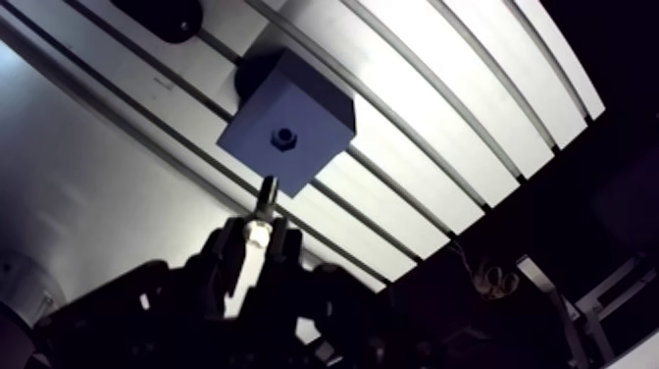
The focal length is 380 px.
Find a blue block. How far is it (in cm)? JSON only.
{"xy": [289, 131], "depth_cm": 27.7}
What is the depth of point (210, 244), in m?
0.157
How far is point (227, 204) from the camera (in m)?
0.386
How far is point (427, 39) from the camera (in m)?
0.287
